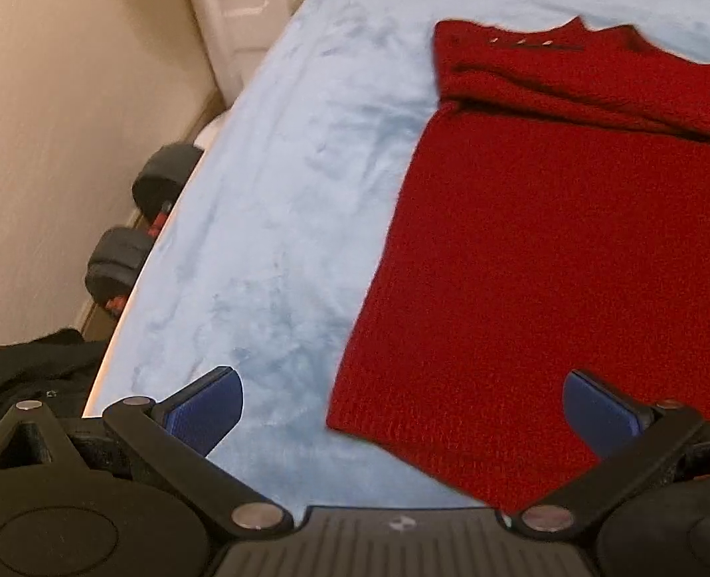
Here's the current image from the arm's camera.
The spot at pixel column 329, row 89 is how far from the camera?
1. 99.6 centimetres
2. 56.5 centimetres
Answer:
2
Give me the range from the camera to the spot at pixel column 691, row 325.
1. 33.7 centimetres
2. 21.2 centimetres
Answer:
1
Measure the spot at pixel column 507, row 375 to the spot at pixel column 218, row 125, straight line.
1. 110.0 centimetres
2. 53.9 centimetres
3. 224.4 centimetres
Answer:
1
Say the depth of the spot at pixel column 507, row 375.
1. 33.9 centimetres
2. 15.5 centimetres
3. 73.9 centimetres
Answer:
1
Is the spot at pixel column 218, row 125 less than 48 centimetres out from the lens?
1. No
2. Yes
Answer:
1
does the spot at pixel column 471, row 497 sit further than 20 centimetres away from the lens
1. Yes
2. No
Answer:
1
